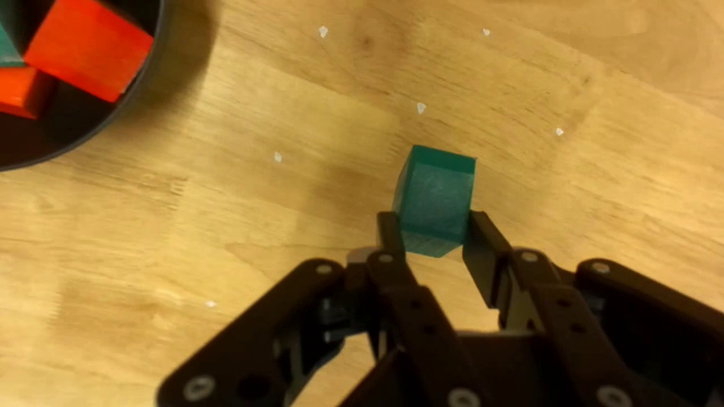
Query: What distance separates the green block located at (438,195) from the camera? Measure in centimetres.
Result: 16.4 cm from the camera.
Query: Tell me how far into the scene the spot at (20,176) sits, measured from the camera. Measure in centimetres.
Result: It's about 23.7 cm away.
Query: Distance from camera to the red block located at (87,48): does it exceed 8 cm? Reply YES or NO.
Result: YES
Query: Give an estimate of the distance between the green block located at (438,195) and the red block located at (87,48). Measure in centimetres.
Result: It comes to 17.4 cm.
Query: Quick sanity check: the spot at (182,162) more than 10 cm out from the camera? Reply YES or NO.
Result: YES
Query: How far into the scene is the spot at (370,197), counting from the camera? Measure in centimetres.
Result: About 26.8 cm from the camera.
